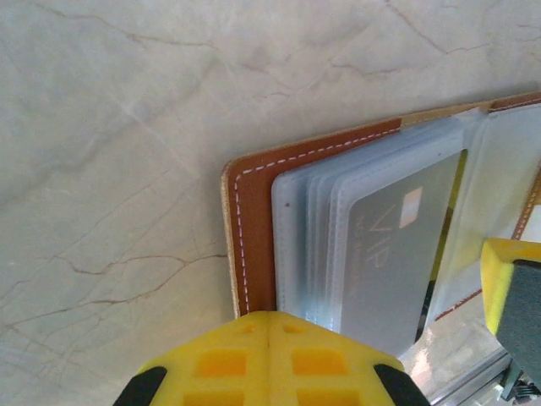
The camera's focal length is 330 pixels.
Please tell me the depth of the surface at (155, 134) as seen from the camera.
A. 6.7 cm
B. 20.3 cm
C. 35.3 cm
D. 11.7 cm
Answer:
A
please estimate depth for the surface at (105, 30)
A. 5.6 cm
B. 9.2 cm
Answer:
A
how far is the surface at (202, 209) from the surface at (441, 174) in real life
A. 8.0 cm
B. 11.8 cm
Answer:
A
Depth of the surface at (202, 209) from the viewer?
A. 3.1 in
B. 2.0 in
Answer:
A
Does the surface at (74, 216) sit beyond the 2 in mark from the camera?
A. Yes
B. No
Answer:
A
